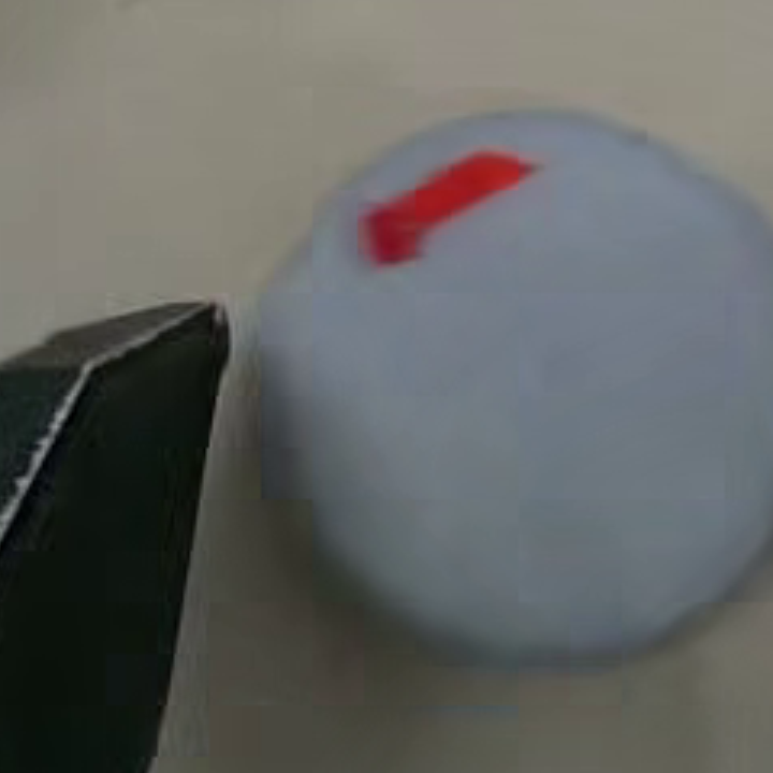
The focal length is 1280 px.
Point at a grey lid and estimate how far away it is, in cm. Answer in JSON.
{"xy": [545, 384], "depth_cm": 9.4}
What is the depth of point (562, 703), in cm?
10.3
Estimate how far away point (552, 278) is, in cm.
9.7
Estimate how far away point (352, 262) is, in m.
0.107
